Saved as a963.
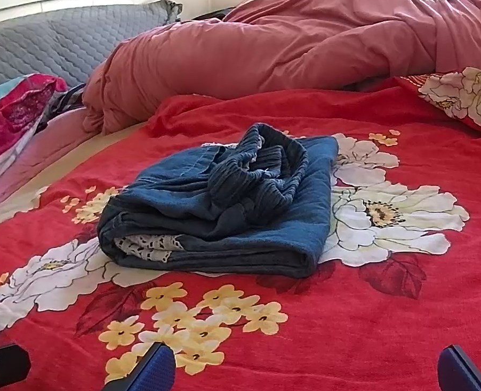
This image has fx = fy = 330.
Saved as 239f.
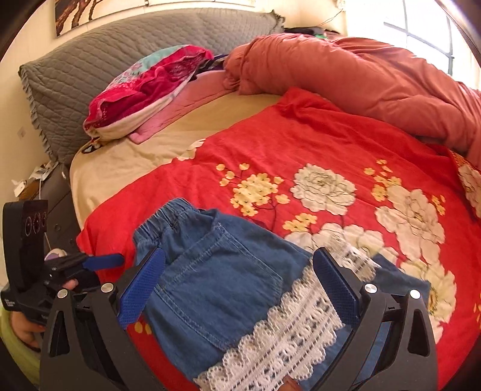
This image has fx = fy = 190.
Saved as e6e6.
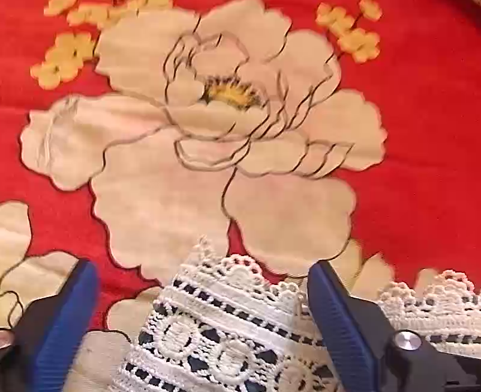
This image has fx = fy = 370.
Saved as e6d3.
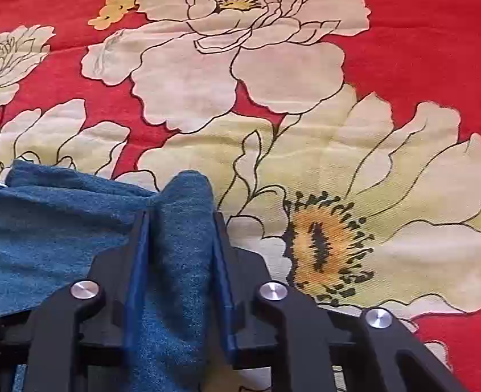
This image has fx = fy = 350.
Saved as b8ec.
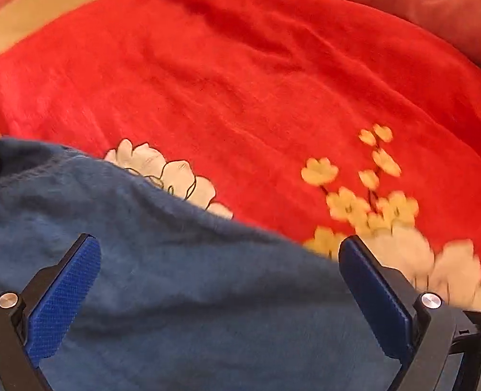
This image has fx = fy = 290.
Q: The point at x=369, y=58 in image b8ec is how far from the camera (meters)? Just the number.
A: 0.223
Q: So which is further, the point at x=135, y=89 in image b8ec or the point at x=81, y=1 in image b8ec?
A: point at x=81, y=1 in image b8ec
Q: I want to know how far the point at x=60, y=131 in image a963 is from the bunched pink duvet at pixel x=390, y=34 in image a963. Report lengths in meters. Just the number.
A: 0.920
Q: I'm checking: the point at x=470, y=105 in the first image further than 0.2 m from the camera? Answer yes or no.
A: Yes
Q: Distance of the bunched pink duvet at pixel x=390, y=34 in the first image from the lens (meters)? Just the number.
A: 0.492
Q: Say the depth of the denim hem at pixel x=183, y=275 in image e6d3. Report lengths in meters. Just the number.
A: 0.094
